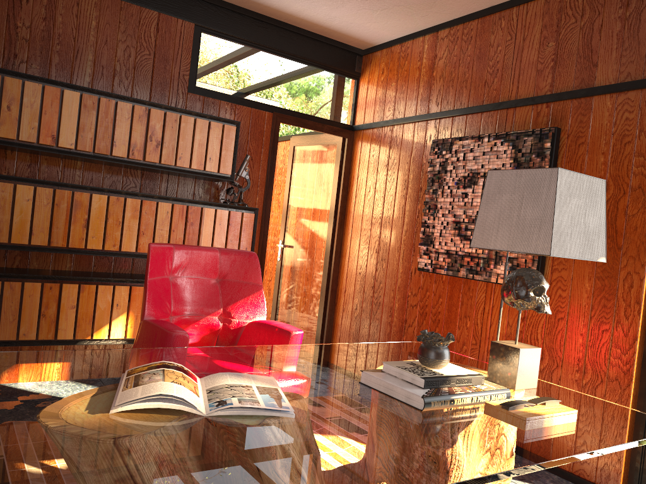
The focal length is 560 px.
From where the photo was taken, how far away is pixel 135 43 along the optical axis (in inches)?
138

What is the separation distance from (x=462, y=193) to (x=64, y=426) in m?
2.75

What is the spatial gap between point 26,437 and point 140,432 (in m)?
0.21

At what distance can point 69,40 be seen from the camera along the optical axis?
10.8ft

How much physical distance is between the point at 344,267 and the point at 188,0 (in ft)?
7.28

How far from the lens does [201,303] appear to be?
2.73 meters

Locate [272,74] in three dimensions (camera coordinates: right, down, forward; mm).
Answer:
(-367, -1229, 4089)

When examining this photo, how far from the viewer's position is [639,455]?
258cm

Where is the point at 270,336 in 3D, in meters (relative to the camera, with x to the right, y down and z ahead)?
(-0.23, 0.42, 2.49)

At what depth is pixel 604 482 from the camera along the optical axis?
2639mm

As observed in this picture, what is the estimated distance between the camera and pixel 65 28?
3284 millimetres

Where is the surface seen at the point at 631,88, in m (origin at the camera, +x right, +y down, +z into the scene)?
(1.47, -0.73, 2.67)

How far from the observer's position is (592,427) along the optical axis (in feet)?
5.05

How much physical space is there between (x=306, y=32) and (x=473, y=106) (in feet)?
4.74

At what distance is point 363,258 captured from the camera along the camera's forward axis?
4276 millimetres

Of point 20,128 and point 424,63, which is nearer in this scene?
point 20,128

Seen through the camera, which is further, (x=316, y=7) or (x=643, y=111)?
(x=316, y=7)

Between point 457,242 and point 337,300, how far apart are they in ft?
4.53

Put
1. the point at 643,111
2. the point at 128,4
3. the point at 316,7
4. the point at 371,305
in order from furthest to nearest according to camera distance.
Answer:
the point at 371,305
the point at 316,7
the point at 128,4
the point at 643,111

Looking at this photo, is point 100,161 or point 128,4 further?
point 128,4

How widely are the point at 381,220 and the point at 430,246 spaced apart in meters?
0.62

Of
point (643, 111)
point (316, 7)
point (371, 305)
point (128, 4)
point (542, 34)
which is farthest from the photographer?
point (371, 305)

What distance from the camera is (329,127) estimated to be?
436 centimetres
